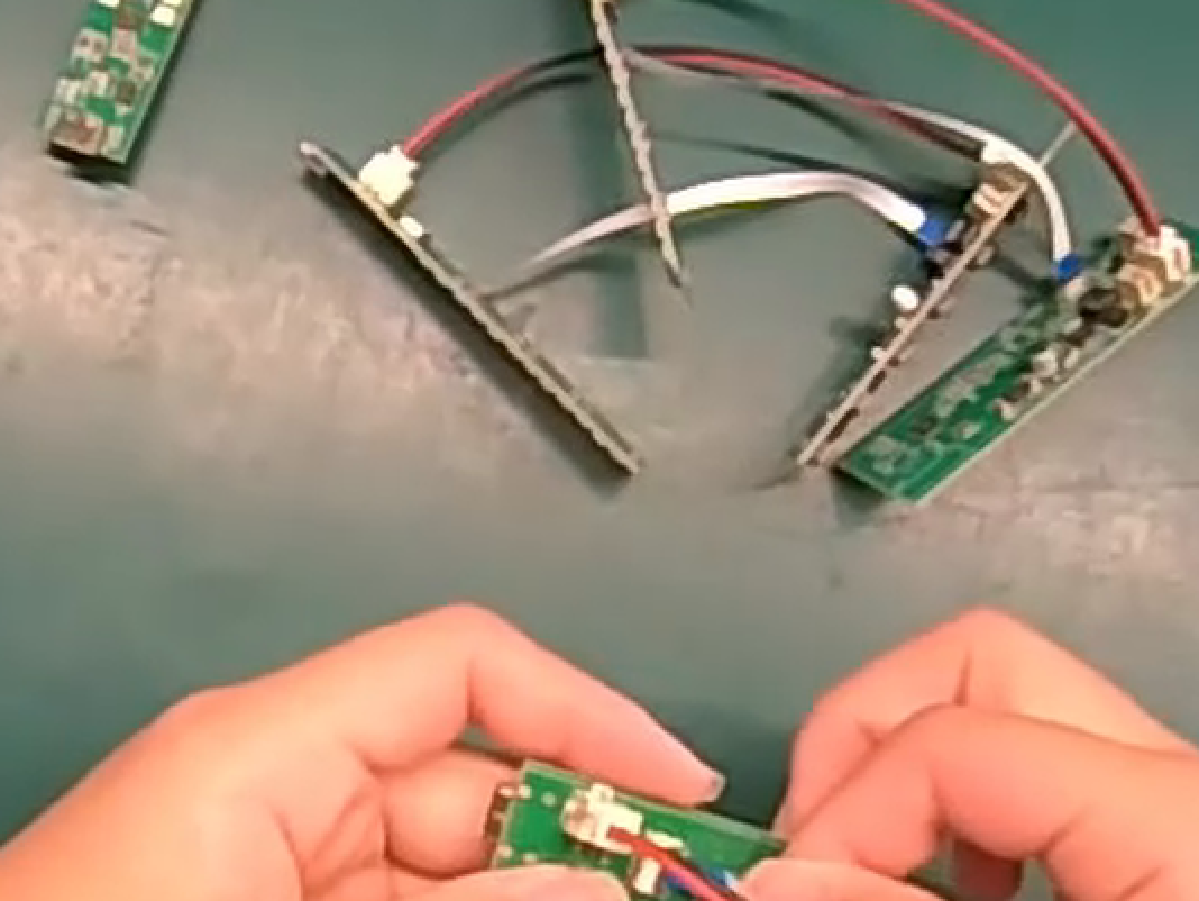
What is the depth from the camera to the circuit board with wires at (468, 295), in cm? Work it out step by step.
Edge pixels: (308, 143), (637, 470)
True span parallel to the image plane ≈ 8.6 cm
Span in the image = √((637 - 308)² + (470 - 143)²) = 464 px
Focal length ≈ 1760 px
Depth = focal length × true span / span in the image = 1760 × 8.6 / 464 = 32.6 cm
